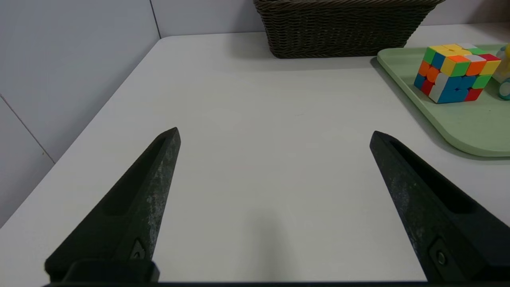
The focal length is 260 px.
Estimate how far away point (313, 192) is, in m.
0.23
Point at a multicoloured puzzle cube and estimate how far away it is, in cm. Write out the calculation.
Position in the image: (457, 68)
Opposite edges: (439, 103), (469, 43)
Apparent span = sqrt((469 - 439)**2 + (103 - 43)**2) = 67 px
True span ~ 8.1 cm
Depth = focal length * true span / apparent span = 260 * 8.1 / 67 = 31.4 cm
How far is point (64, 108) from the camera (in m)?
0.31
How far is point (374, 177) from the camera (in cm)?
24.3
